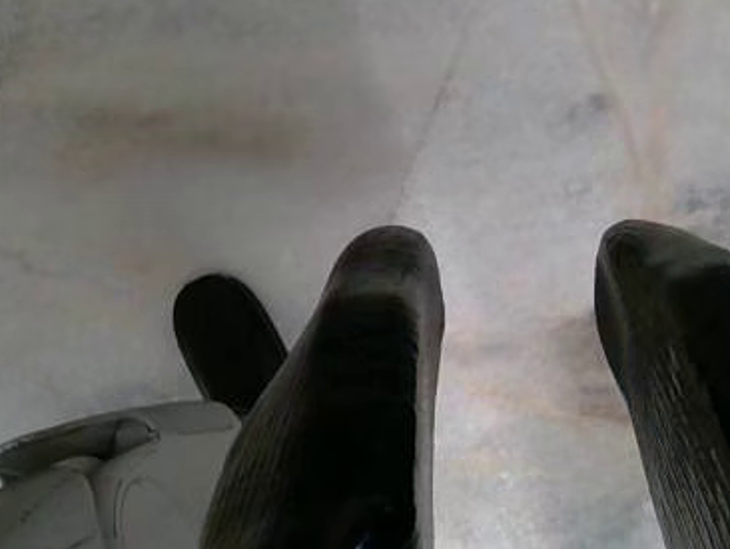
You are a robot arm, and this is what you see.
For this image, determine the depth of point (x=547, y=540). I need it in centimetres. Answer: 67.7
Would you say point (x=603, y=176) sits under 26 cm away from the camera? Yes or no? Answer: no
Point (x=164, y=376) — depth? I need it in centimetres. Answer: 67.3
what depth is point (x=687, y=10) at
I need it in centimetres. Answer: 64.9
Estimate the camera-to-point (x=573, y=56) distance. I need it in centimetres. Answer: 65.2
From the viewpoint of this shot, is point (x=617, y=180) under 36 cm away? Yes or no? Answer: no
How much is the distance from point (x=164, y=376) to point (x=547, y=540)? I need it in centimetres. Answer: 34.1
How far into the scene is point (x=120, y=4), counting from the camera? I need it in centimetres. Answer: 65.4
